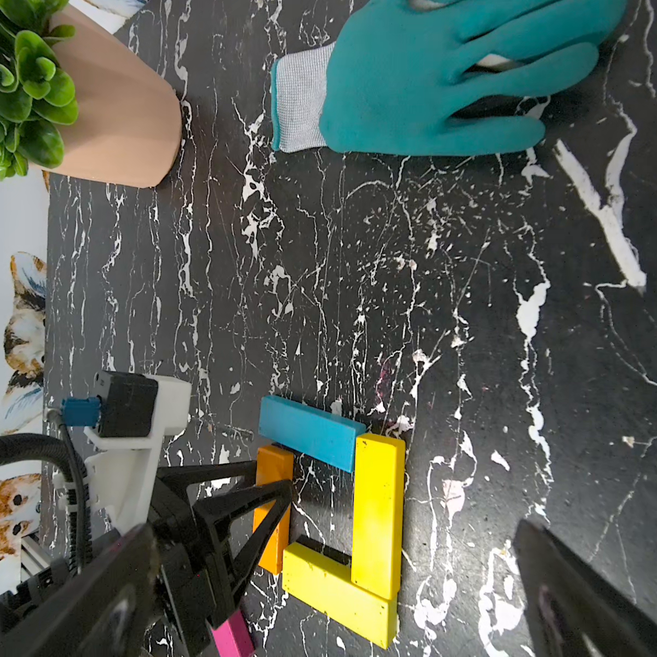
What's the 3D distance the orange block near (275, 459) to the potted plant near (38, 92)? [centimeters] ~29.4 centimeters
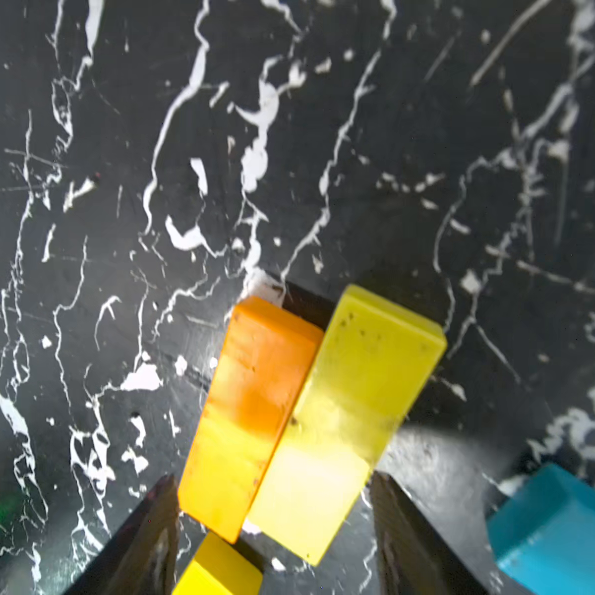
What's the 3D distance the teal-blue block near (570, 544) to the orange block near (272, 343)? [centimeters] ~9.1 centimeters
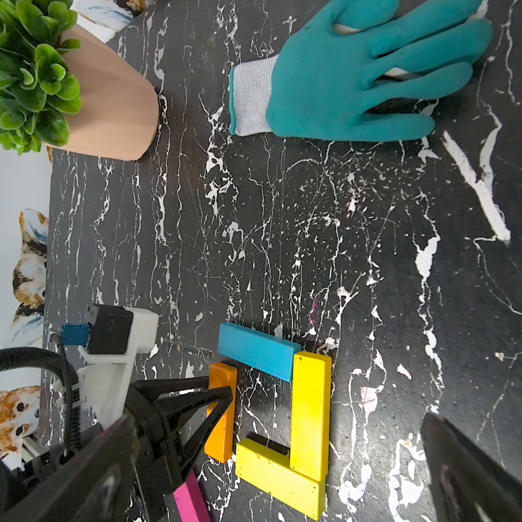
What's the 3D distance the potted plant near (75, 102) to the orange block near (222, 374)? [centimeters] ~28.6 centimeters
